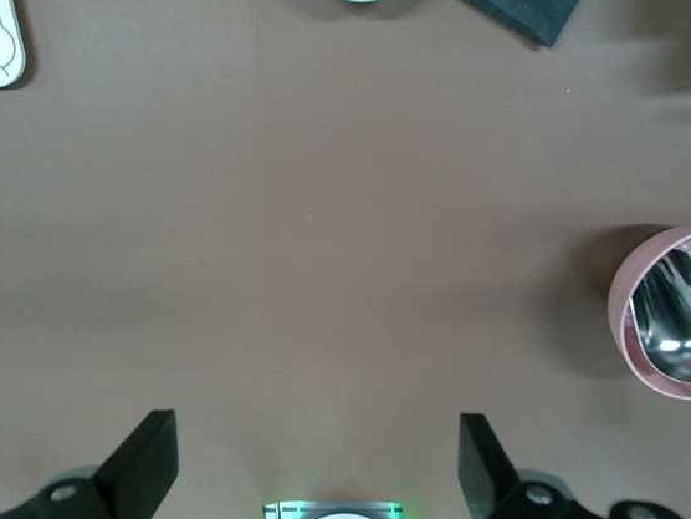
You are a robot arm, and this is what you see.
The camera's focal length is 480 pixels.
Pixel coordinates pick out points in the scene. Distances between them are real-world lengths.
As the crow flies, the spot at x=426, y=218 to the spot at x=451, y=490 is 38.2 centimeters.
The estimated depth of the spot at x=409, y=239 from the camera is 55.1 centimeters.
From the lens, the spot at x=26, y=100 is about 51.5 centimeters away.
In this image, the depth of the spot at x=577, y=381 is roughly 60.0 centimeters.
